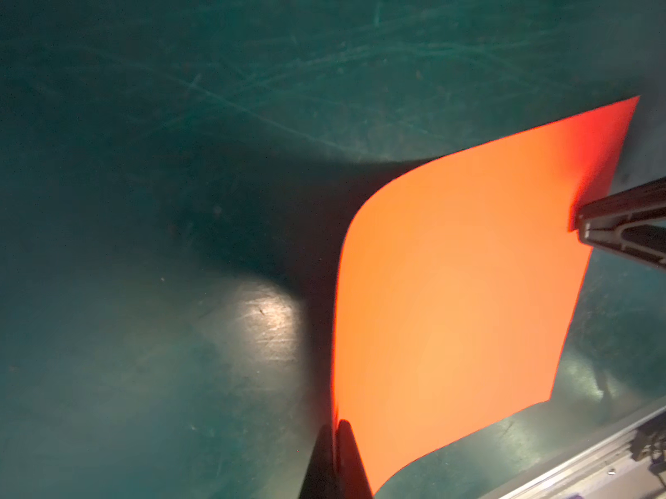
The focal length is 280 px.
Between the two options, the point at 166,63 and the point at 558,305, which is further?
the point at 558,305

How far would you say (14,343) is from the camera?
9.7 cm

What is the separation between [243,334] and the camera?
0.393 feet

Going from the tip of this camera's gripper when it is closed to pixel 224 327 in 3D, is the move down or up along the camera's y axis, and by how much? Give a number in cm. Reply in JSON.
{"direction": "up", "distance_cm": 2.6}

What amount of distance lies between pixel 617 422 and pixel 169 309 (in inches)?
17.14

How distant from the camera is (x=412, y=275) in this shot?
0.421 feet

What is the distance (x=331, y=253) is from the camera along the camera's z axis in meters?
0.12

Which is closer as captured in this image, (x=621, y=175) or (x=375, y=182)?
(x=375, y=182)

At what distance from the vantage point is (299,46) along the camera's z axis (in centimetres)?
8.6

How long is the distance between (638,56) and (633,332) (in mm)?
197

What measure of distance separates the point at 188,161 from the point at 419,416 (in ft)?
0.60

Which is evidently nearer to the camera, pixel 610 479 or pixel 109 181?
pixel 109 181

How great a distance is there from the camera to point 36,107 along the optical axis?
0.250ft

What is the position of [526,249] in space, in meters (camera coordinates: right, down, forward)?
(0.099, 0.000, 0.142)

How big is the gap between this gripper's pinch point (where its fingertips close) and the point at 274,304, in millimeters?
50

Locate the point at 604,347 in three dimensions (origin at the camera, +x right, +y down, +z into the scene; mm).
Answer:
(210, 71, 210)

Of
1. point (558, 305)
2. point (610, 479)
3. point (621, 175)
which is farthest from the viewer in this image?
point (610, 479)

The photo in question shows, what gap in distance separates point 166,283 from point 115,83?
5.9cm

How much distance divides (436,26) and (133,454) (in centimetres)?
20.8

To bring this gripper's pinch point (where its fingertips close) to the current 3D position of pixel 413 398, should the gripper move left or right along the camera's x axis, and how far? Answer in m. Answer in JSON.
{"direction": "right", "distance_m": 0.049}

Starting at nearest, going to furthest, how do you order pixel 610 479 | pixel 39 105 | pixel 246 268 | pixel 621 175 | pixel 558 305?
pixel 39 105, pixel 246 268, pixel 621 175, pixel 558 305, pixel 610 479

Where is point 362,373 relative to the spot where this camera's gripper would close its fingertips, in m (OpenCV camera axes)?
(0.016, 0.004, 0.052)

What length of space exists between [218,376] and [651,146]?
0.758 ft

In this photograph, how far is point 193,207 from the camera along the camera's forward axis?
95 mm

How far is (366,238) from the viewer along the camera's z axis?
0.12 m

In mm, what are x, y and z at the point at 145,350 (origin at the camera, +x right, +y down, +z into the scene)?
(-75, 38, 111)

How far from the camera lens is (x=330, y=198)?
10.6 centimetres
